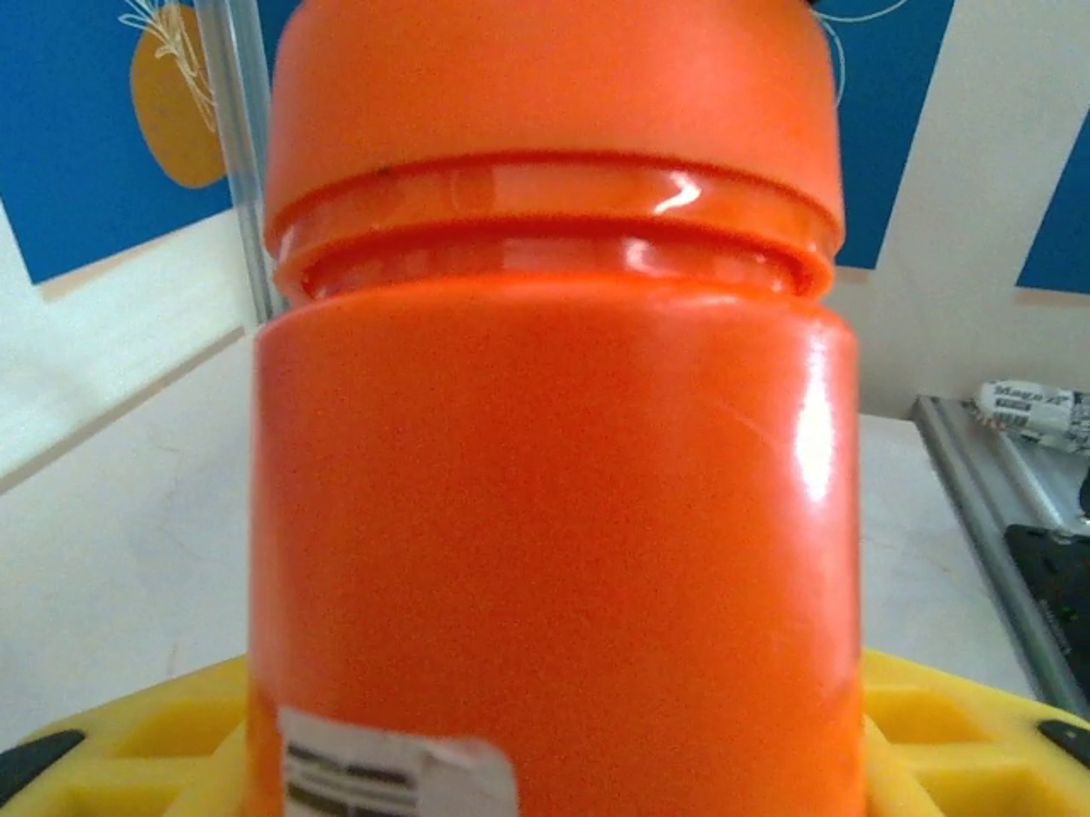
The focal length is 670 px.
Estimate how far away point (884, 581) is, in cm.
45.4
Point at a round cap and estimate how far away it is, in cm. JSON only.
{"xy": [387, 84], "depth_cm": 5.3}
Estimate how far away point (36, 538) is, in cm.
45.7
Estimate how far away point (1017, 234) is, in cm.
59.5
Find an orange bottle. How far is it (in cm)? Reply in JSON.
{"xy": [554, 443], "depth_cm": 4.9}
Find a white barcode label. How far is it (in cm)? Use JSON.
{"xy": [346, 770], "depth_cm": 5.2}
